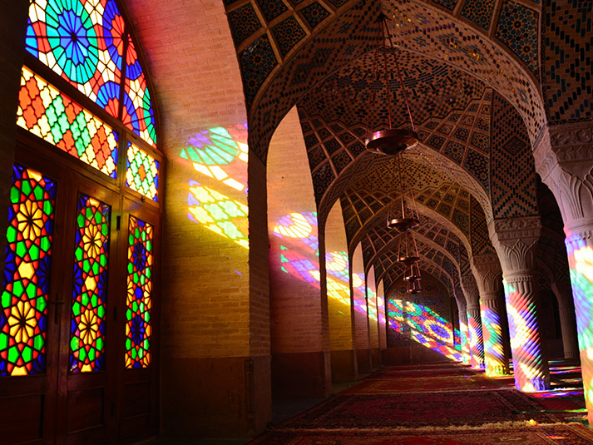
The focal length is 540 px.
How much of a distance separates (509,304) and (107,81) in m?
6.73

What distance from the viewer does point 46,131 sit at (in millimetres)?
4028

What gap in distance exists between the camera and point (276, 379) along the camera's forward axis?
9.19 metres

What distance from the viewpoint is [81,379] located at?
420cm

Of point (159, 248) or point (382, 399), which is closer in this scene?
point (159, 248)

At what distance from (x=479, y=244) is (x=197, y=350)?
28.2 feet

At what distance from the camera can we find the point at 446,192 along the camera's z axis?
12.4 m

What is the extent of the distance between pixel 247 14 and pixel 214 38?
1.38 feet

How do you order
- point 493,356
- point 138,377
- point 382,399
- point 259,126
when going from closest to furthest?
1. point 138,377
2. point 259,126
3. point 382,399
4. point 493,356

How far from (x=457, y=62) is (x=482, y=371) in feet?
34.1

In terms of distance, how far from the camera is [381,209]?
13196 millimetres

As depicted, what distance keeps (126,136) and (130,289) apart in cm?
145

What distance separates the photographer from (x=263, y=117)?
625cm

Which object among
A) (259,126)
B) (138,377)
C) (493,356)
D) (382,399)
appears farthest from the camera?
(493,356)

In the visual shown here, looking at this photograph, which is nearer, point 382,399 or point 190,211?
point 190,211

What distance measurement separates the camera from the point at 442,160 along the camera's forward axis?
31.8 ft

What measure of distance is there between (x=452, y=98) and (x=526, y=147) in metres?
1.40

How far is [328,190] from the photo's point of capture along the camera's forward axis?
10081 mm

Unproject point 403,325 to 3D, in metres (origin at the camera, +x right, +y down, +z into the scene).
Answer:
(4.96, 4.77, 25.14)

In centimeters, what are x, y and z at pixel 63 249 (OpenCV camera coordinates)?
(-174, 21, 406)

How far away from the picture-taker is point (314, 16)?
5.87 meters

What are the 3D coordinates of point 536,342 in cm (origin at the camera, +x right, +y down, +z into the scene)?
(357, 179, 812)
